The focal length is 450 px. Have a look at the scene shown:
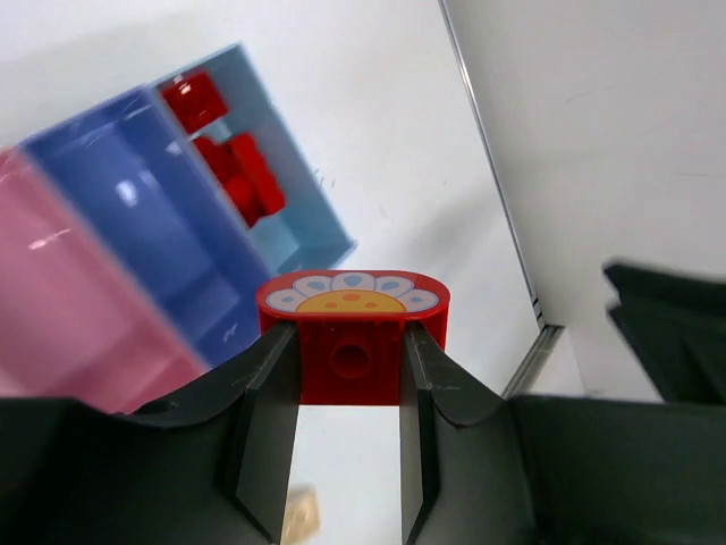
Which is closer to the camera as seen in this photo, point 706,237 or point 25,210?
point 25,210

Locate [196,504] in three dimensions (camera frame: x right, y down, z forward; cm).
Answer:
(-2.3, 3.1, 6.0)

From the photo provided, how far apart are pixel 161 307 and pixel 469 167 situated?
0.437 m

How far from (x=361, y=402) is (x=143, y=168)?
256 millimetres

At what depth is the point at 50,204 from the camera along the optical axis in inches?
10.39

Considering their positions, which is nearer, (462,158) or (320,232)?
(320,232)

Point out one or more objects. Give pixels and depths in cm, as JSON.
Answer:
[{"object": "red lego", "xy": [351, 340], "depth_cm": 13.4}]

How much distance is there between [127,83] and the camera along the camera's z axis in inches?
12.11

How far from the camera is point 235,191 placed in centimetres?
31.9

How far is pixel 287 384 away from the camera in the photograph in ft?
0.370

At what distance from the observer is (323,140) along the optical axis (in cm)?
42.9

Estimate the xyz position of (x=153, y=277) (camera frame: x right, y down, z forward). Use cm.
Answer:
(-14.9, 0.1, 31.7)

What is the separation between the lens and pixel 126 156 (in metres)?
0.303

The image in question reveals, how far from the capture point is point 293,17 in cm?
40.4

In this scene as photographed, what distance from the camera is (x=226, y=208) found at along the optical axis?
11.10 inches

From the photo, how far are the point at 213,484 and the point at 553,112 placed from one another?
0.662 metres

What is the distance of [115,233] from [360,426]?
0.294m

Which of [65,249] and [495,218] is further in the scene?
[495,218]
